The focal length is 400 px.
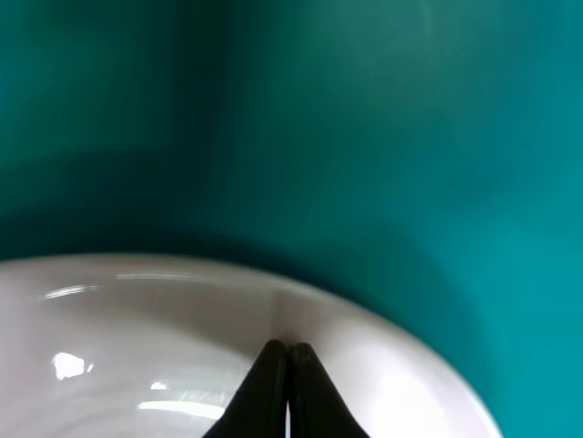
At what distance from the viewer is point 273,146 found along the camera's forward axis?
0.079 metres

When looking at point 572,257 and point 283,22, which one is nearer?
point 283,22

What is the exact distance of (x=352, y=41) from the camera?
0.241 feet

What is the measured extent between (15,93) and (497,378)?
0.437 ft

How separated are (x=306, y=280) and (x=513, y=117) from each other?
5.6 cm

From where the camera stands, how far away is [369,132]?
80mm

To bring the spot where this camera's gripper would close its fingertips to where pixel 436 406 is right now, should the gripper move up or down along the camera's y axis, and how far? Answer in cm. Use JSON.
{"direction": "down", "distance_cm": 1.7}

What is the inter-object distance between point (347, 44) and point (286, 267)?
4.8 centimetres

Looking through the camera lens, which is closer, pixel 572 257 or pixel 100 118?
pixel 100 118

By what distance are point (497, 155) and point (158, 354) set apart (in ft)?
0.295

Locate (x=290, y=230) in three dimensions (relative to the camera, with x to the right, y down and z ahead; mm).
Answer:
(0, 3, 87)

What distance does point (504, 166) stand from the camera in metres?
0.085

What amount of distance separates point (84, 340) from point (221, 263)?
3.8 centimetres

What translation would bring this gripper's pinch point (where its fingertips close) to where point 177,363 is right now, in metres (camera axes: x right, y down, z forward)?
(-0.026, 0.001, 0.001)

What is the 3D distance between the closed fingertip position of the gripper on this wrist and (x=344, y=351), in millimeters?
15

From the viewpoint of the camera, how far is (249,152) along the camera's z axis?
0.080 meters

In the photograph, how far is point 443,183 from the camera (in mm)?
86

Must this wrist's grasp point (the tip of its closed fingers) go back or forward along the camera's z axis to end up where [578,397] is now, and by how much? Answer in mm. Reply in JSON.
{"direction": "forward", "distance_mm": 20}

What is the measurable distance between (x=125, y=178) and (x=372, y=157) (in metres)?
0.051

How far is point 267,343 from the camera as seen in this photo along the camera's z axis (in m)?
0.090

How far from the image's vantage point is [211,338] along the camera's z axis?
9.4cm

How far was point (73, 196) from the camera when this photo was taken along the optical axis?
80mm

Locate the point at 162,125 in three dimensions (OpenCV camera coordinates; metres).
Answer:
(-0.025, -0.018, 0.076)

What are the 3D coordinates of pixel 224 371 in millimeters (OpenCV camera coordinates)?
(-17, 38, 97)
